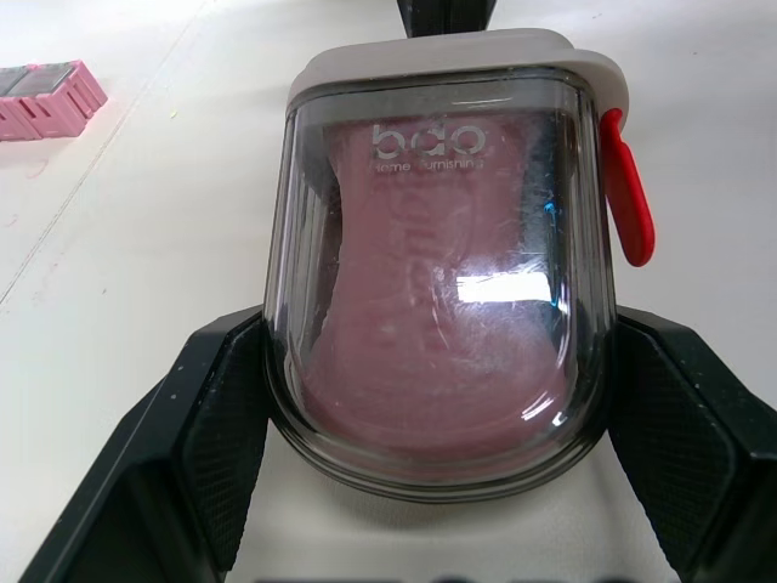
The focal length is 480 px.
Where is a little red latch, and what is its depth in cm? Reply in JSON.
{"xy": [627, 194], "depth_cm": 9.6}
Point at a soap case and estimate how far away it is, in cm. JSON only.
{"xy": [438, 267], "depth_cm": 8.4}
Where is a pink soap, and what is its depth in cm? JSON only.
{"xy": [426, 315], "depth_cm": 8.1}
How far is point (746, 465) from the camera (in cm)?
5.6
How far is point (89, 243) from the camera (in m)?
0.171
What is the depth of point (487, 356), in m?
0.078
